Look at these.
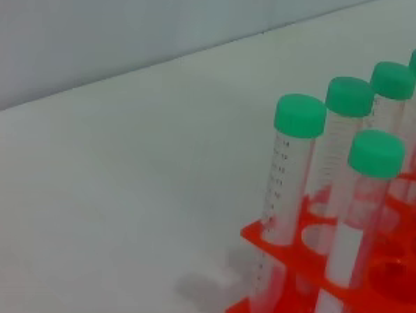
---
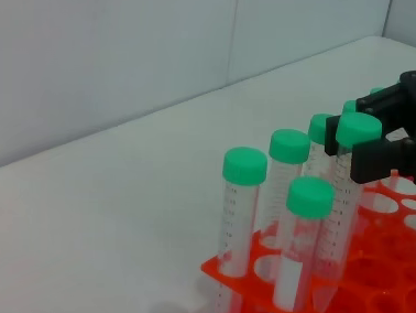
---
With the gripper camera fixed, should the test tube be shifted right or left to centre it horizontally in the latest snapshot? left
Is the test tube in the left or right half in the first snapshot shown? right
